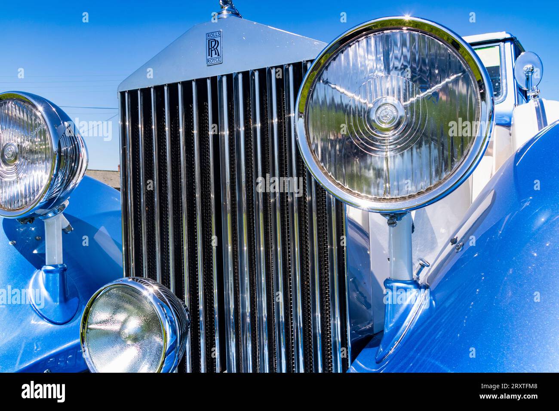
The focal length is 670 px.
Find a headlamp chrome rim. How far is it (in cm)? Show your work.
Pixel: (466, 160)
Edge pixels: (325, 187), (469, 46)
Apparent size = √((469 − 325)² + (187 − 46)²) = 202 px
Physical size ≈ 28.3 cm
Depth = focal length × physical size ÷ apparent size = 670 × 28.3 ÷ 202 = 93.9 cm
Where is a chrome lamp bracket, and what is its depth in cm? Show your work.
Pixel: (400, 284)
Edge pixels: (380, 361), (405, 212)
Apparent size = √((405 − 380)² + (361 − 212)²) = 151 px
Physical size ≈ 22.5 cm
Depth = focal length × physical size ÷ apparent size = 670 × 22.5 ÷ 151 = 99.8 cm
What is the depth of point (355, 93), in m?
0.988
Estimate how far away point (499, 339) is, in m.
0.842
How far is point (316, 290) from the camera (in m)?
1.137
